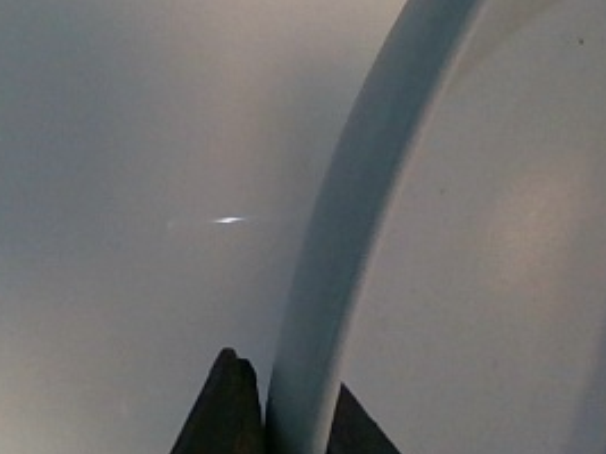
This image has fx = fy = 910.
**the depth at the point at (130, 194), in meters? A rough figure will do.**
Its depth is about 0.41 meters.

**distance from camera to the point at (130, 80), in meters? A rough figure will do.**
Approximately 0.41 meters.

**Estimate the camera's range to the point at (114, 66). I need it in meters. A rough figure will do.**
Roughly 0.41 meters.

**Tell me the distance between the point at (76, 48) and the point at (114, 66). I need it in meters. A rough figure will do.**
Straight line: 0.02 meters.

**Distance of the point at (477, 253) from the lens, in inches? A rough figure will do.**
The camera is 5 inches from the point at (477, 253).

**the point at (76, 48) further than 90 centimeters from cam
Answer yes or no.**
No

